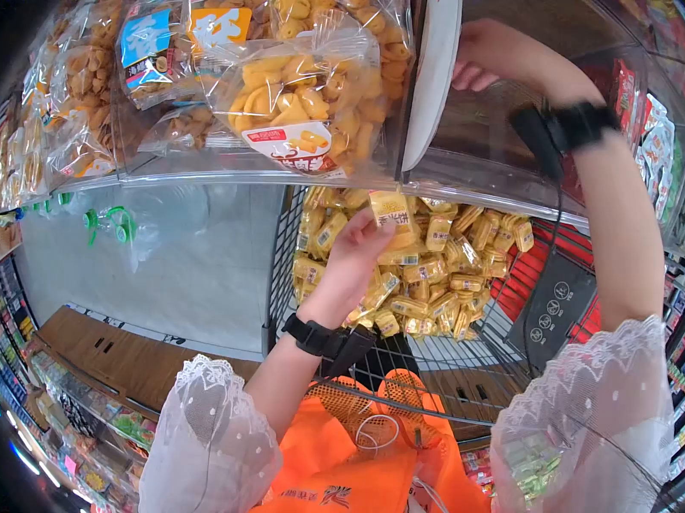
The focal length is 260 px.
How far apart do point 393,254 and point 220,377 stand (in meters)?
0.350

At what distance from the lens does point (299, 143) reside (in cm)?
14.3

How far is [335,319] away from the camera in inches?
11.37

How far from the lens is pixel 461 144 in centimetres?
35.5

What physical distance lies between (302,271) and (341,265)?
0.749 ft

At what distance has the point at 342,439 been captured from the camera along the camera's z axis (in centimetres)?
31.1

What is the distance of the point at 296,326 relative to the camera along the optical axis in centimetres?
27.8

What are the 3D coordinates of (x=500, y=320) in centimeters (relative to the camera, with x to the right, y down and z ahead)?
(41.3, 17.2, 58.9)

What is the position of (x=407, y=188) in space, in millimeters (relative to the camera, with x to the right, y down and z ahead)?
(55, -58, 216)

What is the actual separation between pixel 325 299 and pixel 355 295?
0.035m

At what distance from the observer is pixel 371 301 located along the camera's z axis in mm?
488

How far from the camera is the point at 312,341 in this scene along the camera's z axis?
0.275 meters

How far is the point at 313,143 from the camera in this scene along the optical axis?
142 millimetres

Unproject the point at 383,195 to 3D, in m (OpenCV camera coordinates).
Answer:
(0.043, -0.065, 0.276)

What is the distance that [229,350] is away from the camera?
140.3 centimetres
